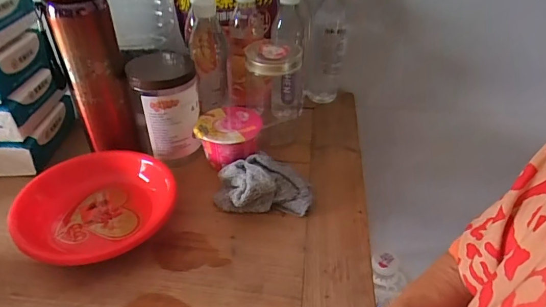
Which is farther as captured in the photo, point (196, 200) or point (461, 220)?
point (461, 220)

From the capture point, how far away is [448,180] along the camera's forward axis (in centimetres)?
98.4

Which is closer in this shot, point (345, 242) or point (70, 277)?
point (70, 277)

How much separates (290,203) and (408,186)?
0.533 m

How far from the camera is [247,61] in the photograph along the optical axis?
0.585 m

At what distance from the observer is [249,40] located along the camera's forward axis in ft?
2.209

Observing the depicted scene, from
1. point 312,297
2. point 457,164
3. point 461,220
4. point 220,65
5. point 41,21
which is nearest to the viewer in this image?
point 312,297

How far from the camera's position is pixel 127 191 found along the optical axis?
1.819ft

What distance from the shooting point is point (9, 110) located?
0.540 meters

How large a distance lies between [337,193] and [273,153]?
4.74 inches

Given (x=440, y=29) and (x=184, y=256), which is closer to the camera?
(x=184, y=256)

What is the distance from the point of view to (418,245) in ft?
3.615

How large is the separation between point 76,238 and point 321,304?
11.94 inches

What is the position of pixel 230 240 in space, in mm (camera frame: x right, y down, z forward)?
(-54, 111, 504)

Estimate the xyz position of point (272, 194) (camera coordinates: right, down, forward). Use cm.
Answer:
(-0.1, 5.4, 53.4)

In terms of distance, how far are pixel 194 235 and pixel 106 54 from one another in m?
0.268

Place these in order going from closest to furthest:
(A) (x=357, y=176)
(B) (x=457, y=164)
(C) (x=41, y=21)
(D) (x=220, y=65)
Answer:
(C) (x=41, y=21) → (A) (x=357, y=176) → (D) (x=220, y=65) → (B) (x=457, y=164)

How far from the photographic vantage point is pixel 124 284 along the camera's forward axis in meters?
0.452

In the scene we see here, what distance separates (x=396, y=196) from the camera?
39.18 inches

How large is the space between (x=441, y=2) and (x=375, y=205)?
48.7cm

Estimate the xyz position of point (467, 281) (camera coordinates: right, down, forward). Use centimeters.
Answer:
(16.2, 10.6, 33.1)

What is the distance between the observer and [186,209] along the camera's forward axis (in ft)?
1.768

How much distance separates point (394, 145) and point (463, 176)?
0.699ft
